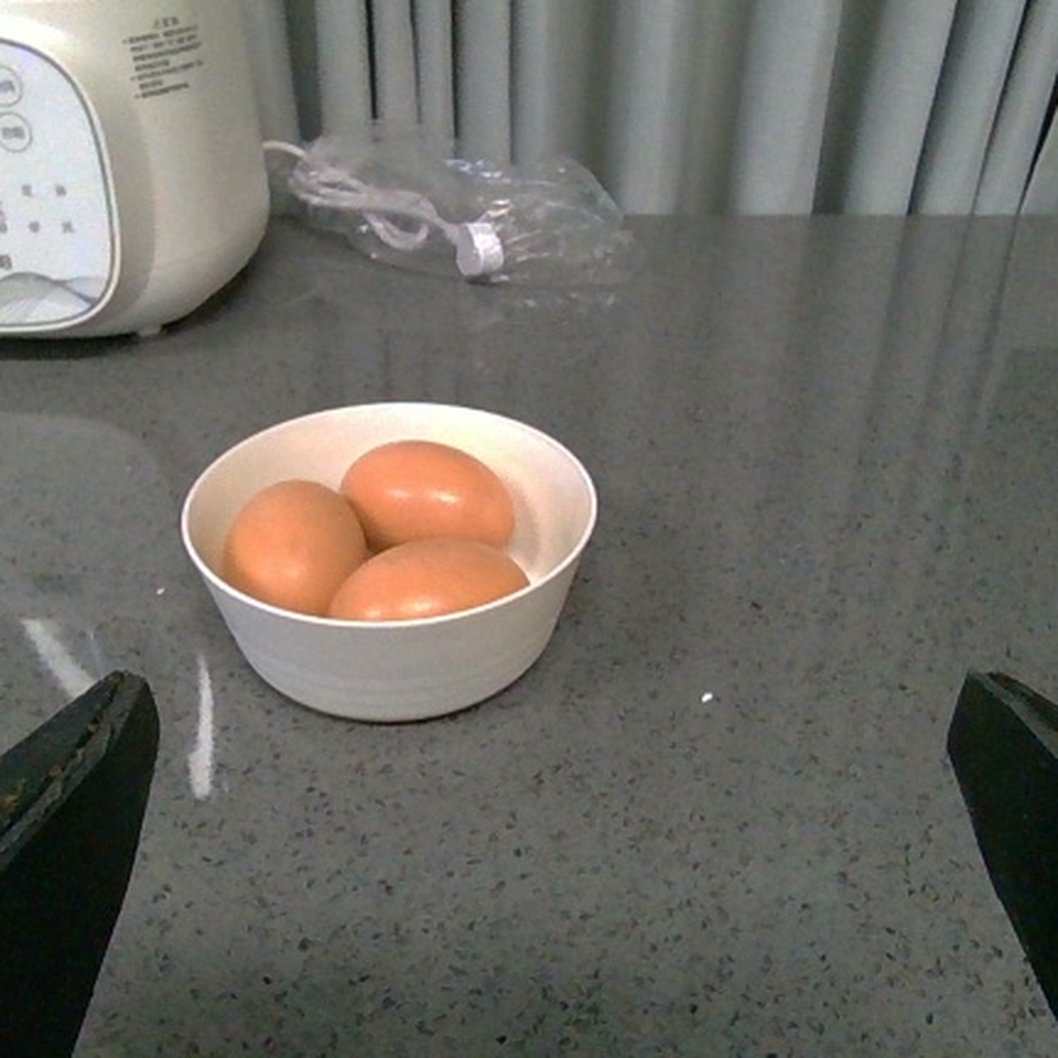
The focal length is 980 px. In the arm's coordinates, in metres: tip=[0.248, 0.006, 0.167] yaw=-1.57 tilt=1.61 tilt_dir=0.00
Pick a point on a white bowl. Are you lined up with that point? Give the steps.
White bowl: at (435, 666)
Where the gripper would land if lowered straight down: below the image
Gap right in the image: about -0.017 m
Gap up in the image: about 0.121 m
Image right, in the arm's axes = (cos(yaw), sin(yaw)) = (cos(-1.57), sin(-1.57)) = (0.001, -1.000)
Image up, in the arm's axes = (-sin(yaw), cos(yaw)) = (1.000, 0.001)
Move = gap right * image right + gap up * image up = -0.017 * (0.001, -1.000) + 0.121 * (1.000, 0.001) = (0.121, 0.017) m
Goal = tip + move = (0.248, 0.006) + (0.121, 0.017) = (0.369, 0.023) m
Length of the move = sqrt(0.121^2 + 0.017^2) = 0.122 m
Lined up (within 0.02 m)? 0.122 >= 0.02, so no
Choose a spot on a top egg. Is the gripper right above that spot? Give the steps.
Top egg: at (413, 492)
Where the gripper would land if lowered straight down: below the image
Gap right in the image: about -0.024 m
Gap up in the image: about 0.185 m
Image right, in the arm's axes = (cos(yaw), sin(yaw)) = (cos(-1.57), sin(-1.57)) = (0.001, -1.000)
Image up, in the arm's axes = (-sin(yaw), cos(yaw)) = (1.000, 0.001)
Move = gap right * image right + gap up * image up = -0.024 * (0.001, -1.000) + 0.185 * (1.000, 0.001) = (0.185, 0.024) m
Goal = tip + move = (0.248, 0.006) + (0.185, 0.024) = (0.433, 0.030) m
Length of the move = sqrt(0.185^2 + 0.024^2) = 0.187 m
Lined up (within 0.02 m)? 0.187 >= 0.02, so no
